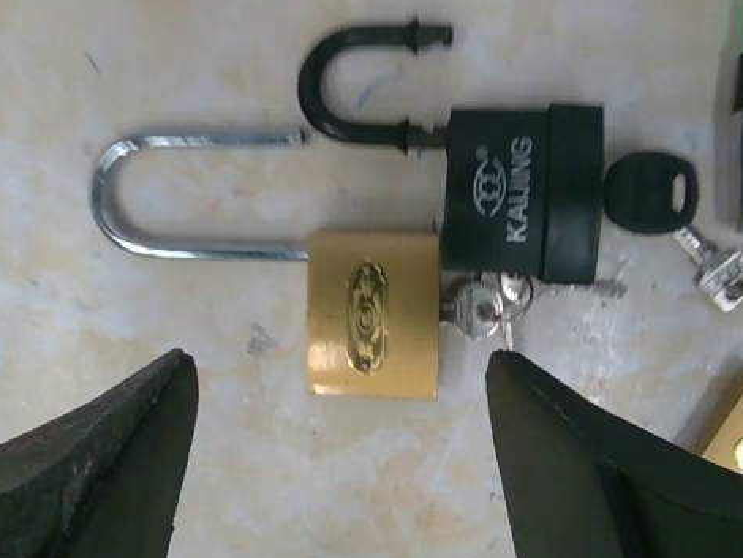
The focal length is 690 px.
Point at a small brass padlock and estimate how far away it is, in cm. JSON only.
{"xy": [370, 269], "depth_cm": 22.9}
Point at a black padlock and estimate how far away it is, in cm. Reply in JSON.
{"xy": [528, 179], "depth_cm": 21.0}
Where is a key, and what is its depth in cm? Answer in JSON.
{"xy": [724, 279], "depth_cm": 22.9}
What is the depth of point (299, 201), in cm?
24.4
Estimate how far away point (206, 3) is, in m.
0.24
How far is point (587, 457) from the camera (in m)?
0.09
